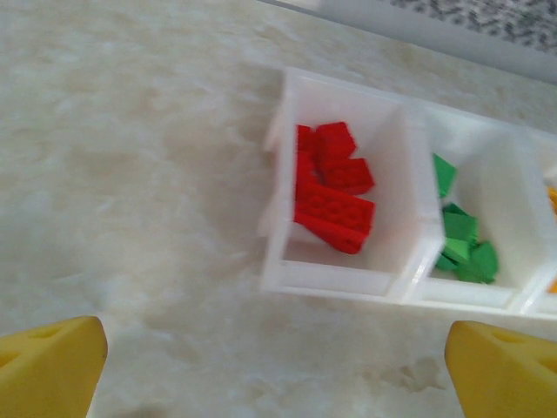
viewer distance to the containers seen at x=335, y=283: 11 inches.
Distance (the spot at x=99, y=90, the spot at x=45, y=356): 12 inches.
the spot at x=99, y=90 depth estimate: 13 inches.
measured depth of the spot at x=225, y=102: 14 inches.
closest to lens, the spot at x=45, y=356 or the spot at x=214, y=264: The spot at x=45, y=356.
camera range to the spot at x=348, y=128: 13 inches.
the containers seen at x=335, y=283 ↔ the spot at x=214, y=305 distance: 4 inches.
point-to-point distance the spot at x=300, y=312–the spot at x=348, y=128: 7 inches.
